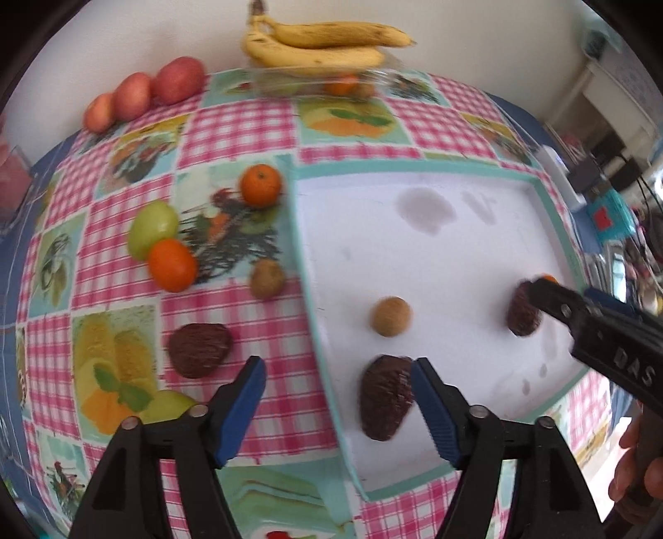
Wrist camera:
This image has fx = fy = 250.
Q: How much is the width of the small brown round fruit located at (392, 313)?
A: 26 millimeters.
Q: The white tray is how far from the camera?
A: 196 millimeters.
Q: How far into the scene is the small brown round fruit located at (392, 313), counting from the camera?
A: 156 millimeters.
